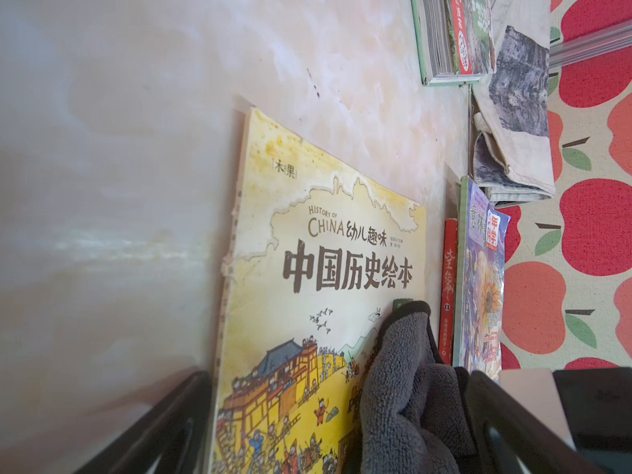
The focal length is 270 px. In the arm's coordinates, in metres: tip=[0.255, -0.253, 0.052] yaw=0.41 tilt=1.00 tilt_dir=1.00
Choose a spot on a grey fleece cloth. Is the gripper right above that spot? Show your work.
Grey fleece cloth: at (415, 430)
Where the gripper would land: (272, 355)
Offset right in the image ≈ 0.069 m
Offset up in the image ≈ -0.053 m
Image right, in the arm's axes = (cos(yaw), sin(yaw)) = (cos(0.41), sin(0.41)) = (0.917, 0.399)
Image up, in the arm's axes = (-sin(yaw), cos(yaw)) = (-0.399, 0.917)
Move = offset right × image right + offset up × image up = 0.069 × (0.917, 0.399) + (-0.053) × (-0.399, 0.917) = (0.084, -0.021) m
New position = tip + move = (0.255, -0.253) + (0.084, -0.021) = (0.339, -0.274) m
Length of the move = √(0.084² + (-0.021)²) = 0.087 m
Lined up (within 0.02 m)? 0.087 ≥ 0.02, so no
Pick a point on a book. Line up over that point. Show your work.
Book: at (326, 255)
Where the gripper would land: (272, 355)
Offset right in the image ≈ 0.038 m
Offset up in the image ≈ 0.039 m
Image right, in the arm's axes = (cos(yaw), sin(yaw)) = (cos(0.41), sin(0.41)) = (0.917, 0.399)
Image up, in the arm's axes = (-sin(yaw), cos(yaw)) = (-0.399, 0.917)
Move = offset right × image right + offset up × image up = 0.038 × (0.917, 0.399) + 0.039 × (-0.399, 0.917) = (0.019, 0.051) m
New position = tip + move = (0.255, -0.253) + (0.019, 0.051) = (0.274, -0.202) m
Length of the move = √(0.019² + 0.051²) = 0.054 m
Lined up already (within 0.02 m)? 0.054 ≥ 0.02, so no
